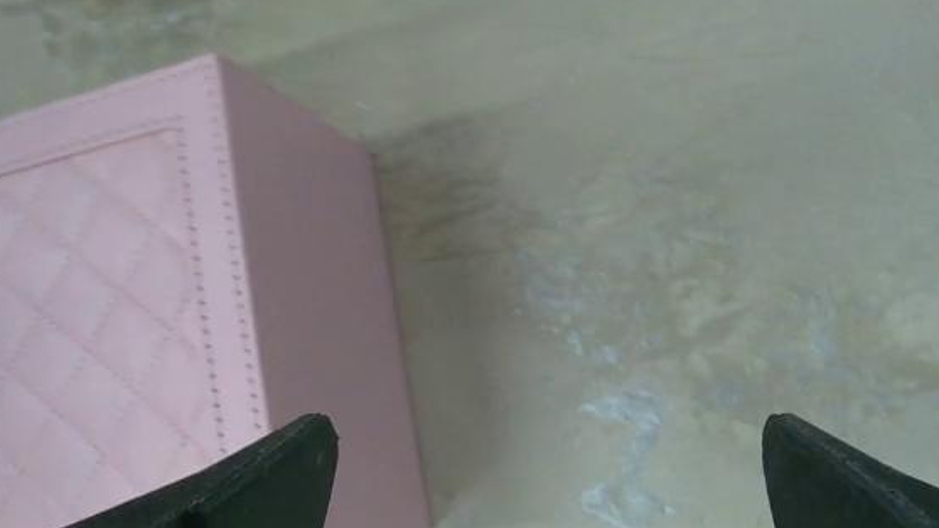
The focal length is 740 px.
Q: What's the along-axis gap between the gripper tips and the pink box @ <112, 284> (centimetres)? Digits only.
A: 8.0
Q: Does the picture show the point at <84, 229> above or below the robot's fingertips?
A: above
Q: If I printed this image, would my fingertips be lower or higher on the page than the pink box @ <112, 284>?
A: lower
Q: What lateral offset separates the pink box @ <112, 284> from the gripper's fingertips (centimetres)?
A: 13.9 to the left
